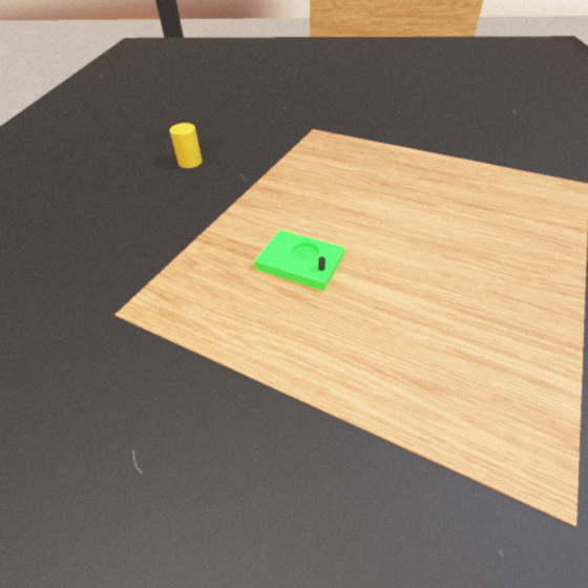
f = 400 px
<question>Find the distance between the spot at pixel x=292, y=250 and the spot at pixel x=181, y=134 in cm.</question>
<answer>20.9</answer>
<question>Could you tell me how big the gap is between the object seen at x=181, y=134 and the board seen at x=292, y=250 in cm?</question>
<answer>17.3</answer>
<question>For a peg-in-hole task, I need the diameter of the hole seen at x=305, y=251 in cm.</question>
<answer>2.4</answer>
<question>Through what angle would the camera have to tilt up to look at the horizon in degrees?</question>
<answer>47</answer>
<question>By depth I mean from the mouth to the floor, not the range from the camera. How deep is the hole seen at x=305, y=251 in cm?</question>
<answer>0.4</answer>
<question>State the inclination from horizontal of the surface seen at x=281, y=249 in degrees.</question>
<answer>0</answer>
